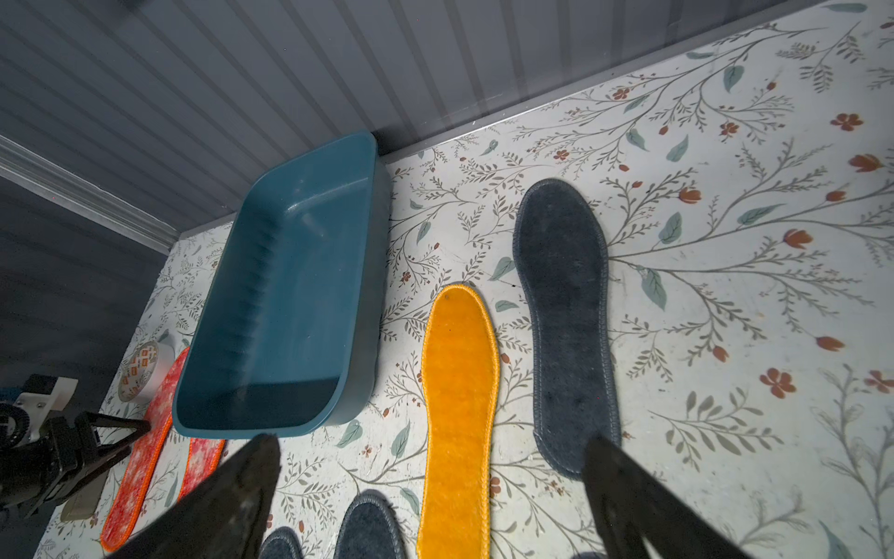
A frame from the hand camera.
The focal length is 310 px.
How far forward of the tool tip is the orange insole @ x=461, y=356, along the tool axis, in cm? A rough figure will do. Along the gripper's pointing direction, the orange insole @ x=461, y=356 lies ahead of the fingertips by 18 centimetres.
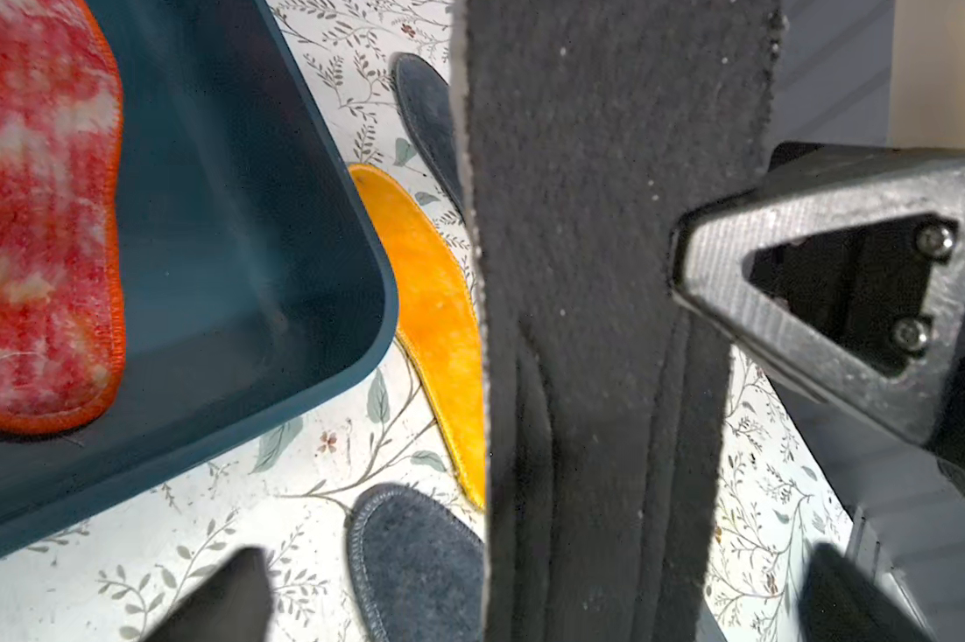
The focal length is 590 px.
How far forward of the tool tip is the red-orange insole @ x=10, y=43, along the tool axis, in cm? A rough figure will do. Along the gripper's pointing direction, the red-orange insole @ x=10, y=43 lies ahead of the fingertips by 22 centimetres.
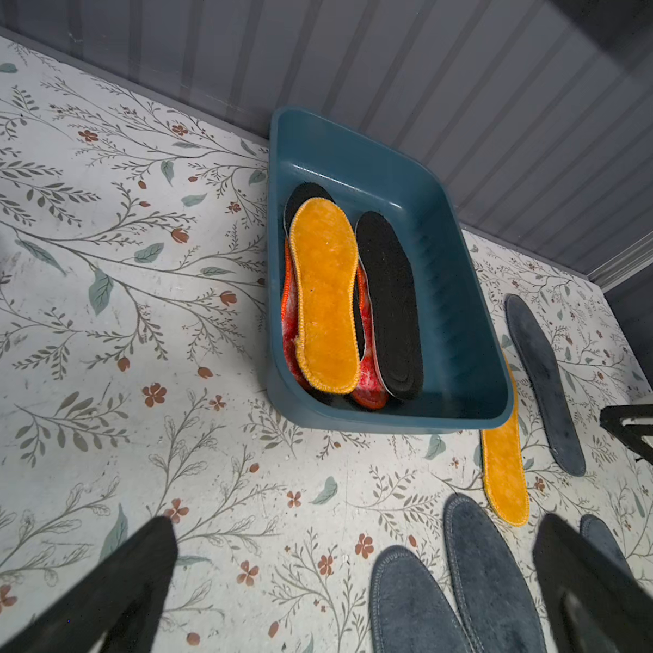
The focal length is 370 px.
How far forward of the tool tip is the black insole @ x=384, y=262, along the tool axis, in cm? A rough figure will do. Along the gripper's pointing direction, the black insole @ x=384, y=262 lies ahead of the fingertips by 35 centimetres.
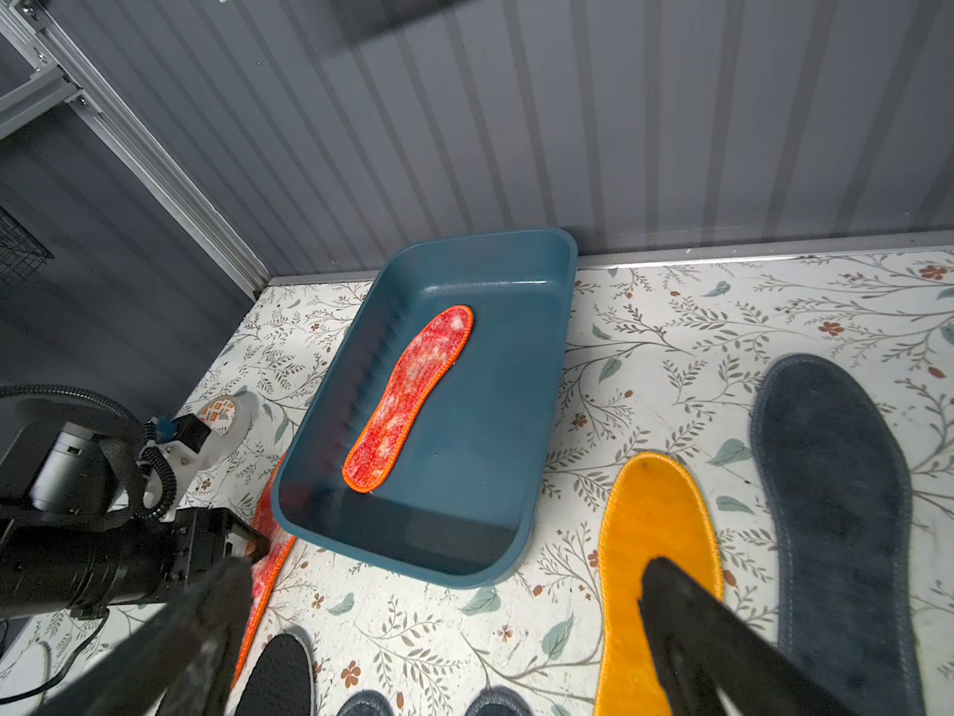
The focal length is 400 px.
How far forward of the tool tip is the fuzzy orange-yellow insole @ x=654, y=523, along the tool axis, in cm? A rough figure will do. Along the gripper's pointing direction, the fuzzy orange-yellow insole @ x=654, y=523 lies ahead of the fingertips by 16 centimetres.
